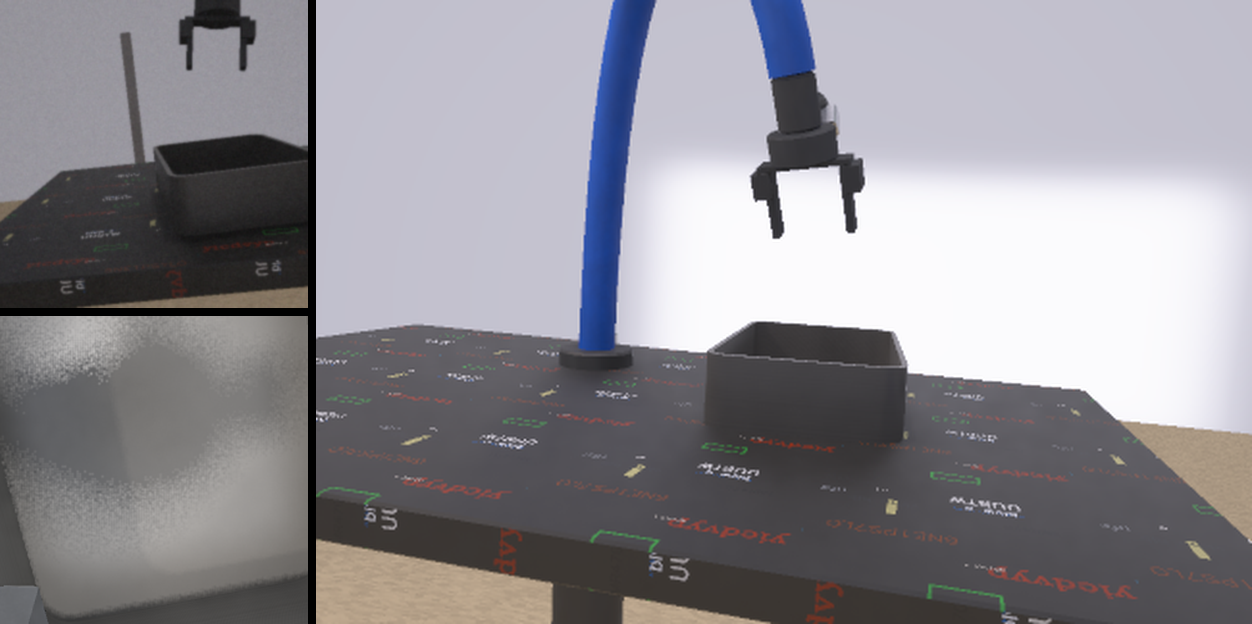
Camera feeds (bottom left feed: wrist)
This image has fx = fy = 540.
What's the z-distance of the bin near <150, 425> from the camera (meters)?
0.29 meters
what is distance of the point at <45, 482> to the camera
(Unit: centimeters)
29 centimeters
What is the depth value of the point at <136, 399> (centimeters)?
28 centimeters
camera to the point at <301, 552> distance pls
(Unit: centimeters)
31 centimeters
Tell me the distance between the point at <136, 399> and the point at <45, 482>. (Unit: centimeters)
7 centimeters
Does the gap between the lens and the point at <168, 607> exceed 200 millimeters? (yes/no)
yes
